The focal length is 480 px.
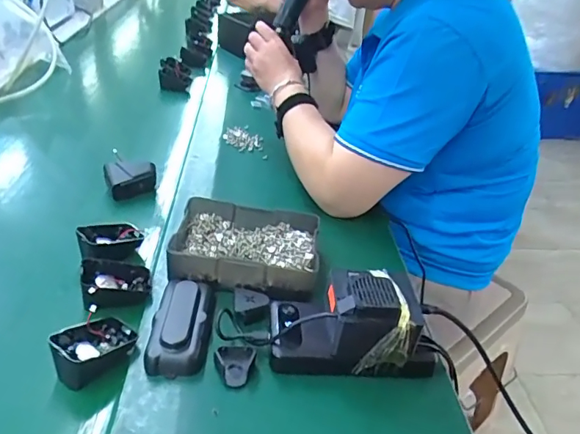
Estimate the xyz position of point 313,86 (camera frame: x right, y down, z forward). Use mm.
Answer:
(45, -246, 898)

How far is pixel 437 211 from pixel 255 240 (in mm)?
273

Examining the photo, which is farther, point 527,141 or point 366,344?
point 527,141

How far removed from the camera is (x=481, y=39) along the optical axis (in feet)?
1.917

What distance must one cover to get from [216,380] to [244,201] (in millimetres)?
332

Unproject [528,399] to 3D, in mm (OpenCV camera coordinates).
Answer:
(633, 483, 1268)

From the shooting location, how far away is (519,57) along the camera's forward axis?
1.984 ft

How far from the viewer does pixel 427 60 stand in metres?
0.558

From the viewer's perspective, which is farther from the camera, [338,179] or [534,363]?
[534,363]

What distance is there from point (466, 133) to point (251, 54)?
365 mm

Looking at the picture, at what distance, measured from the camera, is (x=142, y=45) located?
72.93 inches

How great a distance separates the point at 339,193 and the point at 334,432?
33.1cm

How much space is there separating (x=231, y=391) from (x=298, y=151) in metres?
0.356

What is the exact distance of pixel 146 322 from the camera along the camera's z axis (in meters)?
0.468

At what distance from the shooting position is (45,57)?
109.4 centimetres

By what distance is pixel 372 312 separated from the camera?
40.2 cm

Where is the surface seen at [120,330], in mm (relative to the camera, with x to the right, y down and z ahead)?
(-161, 108, 454)

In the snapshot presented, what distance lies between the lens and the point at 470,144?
61.2cm

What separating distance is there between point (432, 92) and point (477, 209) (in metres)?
0.197

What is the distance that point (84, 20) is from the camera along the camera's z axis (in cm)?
161.1

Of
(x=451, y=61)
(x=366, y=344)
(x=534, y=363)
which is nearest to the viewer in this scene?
(x=366, y=344)

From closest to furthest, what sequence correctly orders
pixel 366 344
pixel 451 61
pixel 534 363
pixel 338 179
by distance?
pixel 366 344, pixel 451 61, pixel 338 179, pixel 534 363

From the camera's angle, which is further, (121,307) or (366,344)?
(121,307)
